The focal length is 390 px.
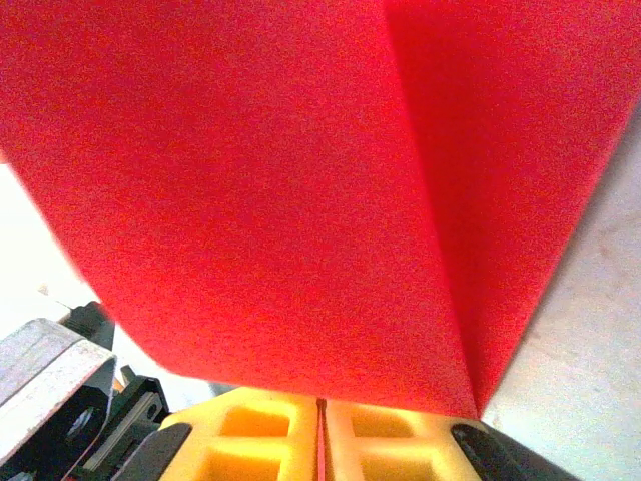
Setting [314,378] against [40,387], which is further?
[40,387]

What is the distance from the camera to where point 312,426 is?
2.53 inches

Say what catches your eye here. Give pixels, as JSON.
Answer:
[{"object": "red sheet", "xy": [300, 181]}]

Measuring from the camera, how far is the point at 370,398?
0.230 feet

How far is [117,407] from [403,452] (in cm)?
14.8

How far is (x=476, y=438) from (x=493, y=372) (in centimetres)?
1.0

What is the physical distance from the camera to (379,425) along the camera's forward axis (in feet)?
0.24

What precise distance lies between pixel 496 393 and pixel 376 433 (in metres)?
0.02

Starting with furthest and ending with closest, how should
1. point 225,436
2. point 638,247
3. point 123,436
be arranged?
point 123,436, point 225,436, point 638,247

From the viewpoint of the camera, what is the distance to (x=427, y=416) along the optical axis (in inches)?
2.65

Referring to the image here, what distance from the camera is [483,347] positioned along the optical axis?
0.06 metres

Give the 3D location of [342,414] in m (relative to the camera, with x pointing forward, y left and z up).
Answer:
(0.068, -0.004, -0.030)

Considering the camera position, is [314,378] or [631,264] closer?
[631,264]

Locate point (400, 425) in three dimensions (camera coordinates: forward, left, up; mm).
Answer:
(72, -15, -34)

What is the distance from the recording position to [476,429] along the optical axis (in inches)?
2.48

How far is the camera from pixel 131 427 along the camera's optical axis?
0.531ft

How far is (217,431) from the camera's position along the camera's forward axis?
0.06 meters
